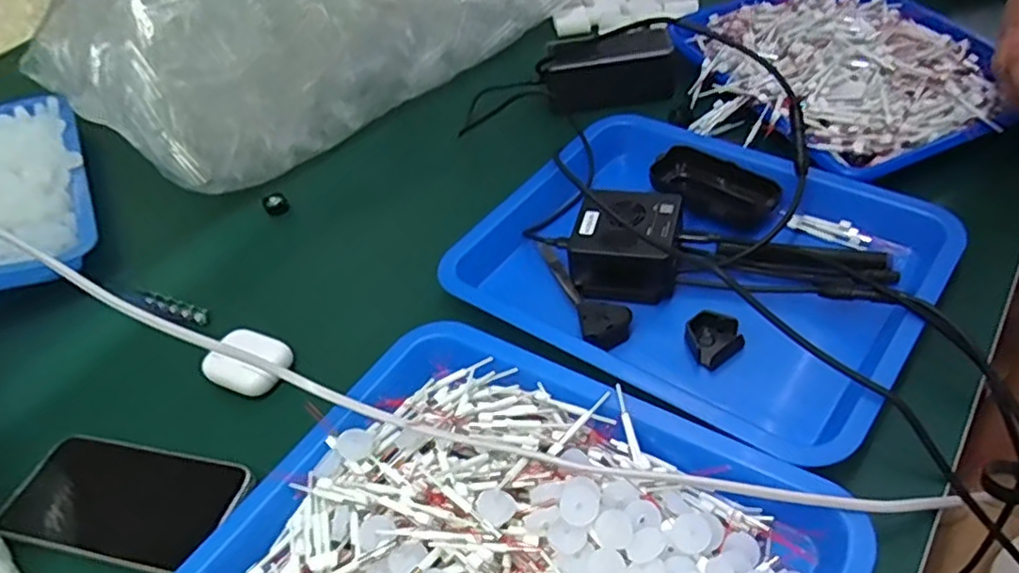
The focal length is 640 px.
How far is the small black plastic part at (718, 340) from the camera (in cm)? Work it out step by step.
Opposite edges: (692, 355), (737, 319)
Real span ≈ 4.1 cm
Apparent span = √((737 - 692)² + (355 - 319)²) = 58 px
Depth = focal length × real span / apparent span = 640 × 4.1 / 58 = 45.2 cm
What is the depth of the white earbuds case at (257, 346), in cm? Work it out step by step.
Opposite edges: (206, 354), (278, 382)
Real span ≈ 5.8 cm
Apparent span = √((278 - 206)² + (382 - 354)²) = 77 px
Depth = focal length × real span / apparent span = 640 × 5.8 / 77 = 48.2 cm
